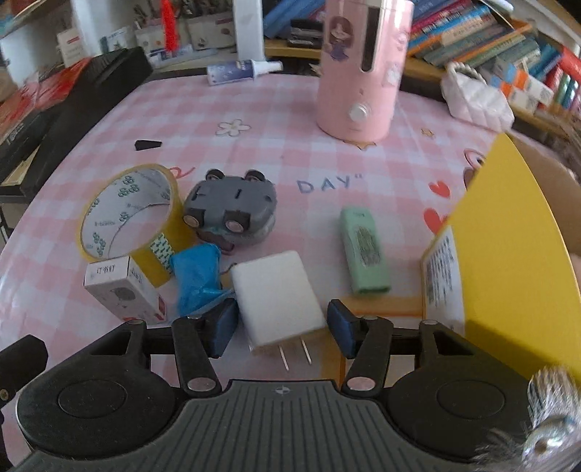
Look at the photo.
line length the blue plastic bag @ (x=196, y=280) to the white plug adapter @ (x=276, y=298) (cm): 5
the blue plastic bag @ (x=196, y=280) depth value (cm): 16
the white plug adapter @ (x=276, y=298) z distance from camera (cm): 14
